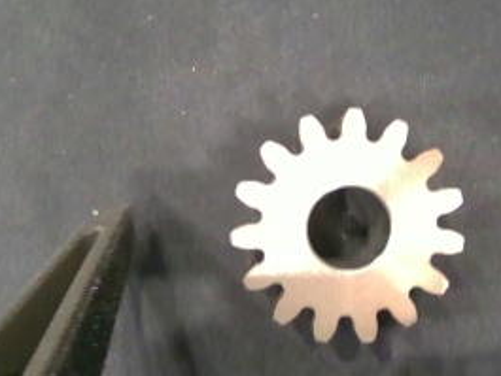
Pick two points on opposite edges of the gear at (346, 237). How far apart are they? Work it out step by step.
True size ≈ 3.7 cm
Edge pixels: (344, 315), (352, 107)
Apparent size = √((352 − 344)² + (315 − 107)²) = 208 px
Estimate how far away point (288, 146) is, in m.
0.132
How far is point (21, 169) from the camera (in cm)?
12.9
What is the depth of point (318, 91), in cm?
13.1
